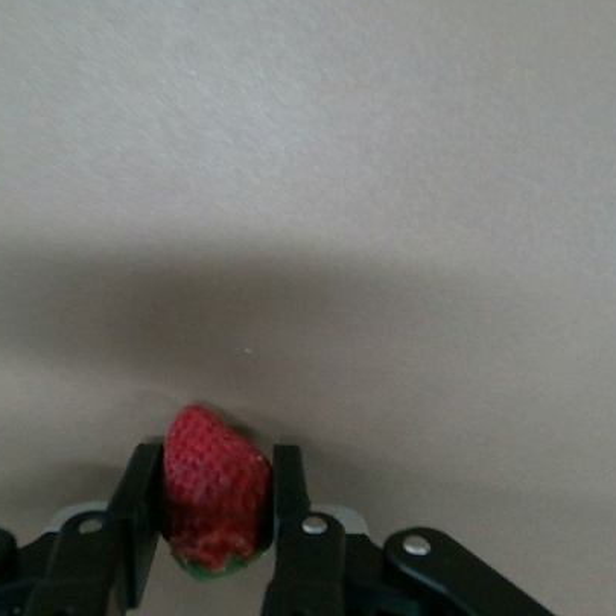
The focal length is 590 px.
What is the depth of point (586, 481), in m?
0.166
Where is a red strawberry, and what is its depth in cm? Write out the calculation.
Position in the image: (210, 504)
Edges: (216, 415), (216, 574)
Span in the image = 574 - 415 = 159 px
Real span ≈ 3.6 cm
Distance = focal length * real span / span in the image = 590 * 3.6 / 159 = 13.4 cm
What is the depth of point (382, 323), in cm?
15.9
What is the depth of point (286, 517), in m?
0.123
